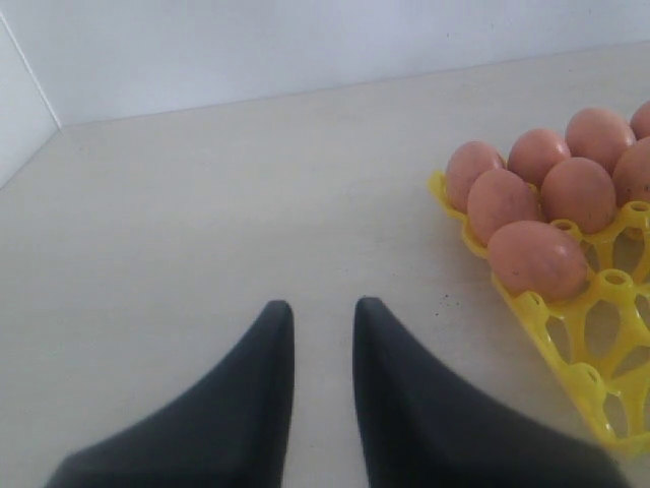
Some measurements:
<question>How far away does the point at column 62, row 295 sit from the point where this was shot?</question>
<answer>about 365 mm</answer>
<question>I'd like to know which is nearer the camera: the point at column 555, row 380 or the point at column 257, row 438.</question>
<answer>the point at column 257, row 438</answer>
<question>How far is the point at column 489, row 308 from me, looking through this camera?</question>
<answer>about 299 mm</answer>
